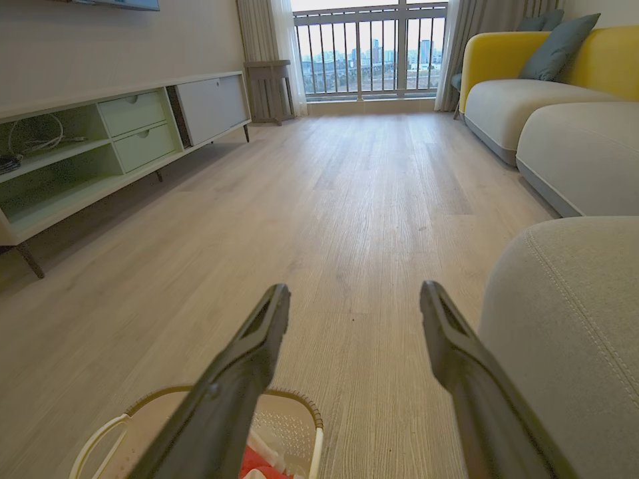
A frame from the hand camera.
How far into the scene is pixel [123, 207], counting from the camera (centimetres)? About 174.7 centimetres.
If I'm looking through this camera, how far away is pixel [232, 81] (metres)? About 2.418 metres.
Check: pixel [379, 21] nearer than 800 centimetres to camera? Yes.
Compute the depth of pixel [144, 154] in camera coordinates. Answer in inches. About 64.2 inches.
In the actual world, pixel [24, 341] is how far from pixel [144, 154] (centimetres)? About 97.6 centimetres.
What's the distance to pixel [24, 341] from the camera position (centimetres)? About 93.0 centimetres.
